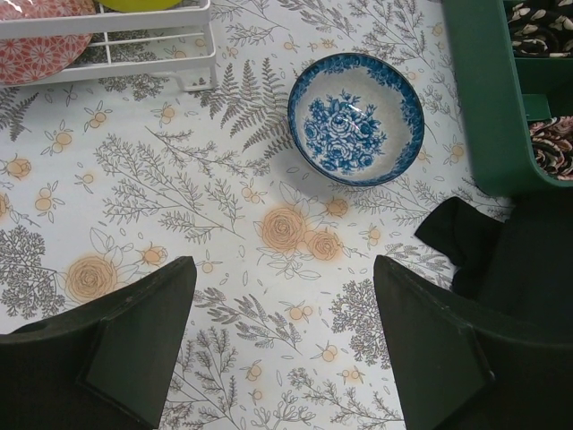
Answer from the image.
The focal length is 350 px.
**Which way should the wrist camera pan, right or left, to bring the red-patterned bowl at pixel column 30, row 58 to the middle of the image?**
left

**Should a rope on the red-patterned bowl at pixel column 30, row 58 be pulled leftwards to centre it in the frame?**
no

